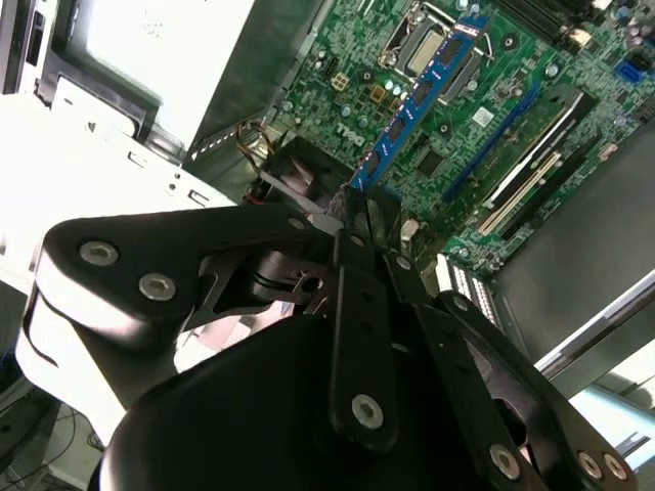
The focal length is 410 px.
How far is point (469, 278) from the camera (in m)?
0.36
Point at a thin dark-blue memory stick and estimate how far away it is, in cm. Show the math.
Position in the image: (455, 48)
Edge pixels: (409, 95), (429, 109)
Size in the image = √((429 - 409)² + (109 - 95)²) = 24 px
Real size ≈ 1.0 cm
Depth = focal length × real size / size in the image = 410 × 1.0 / 24 = 17.1 cm
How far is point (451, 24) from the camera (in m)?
0.29
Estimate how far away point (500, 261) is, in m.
0.37
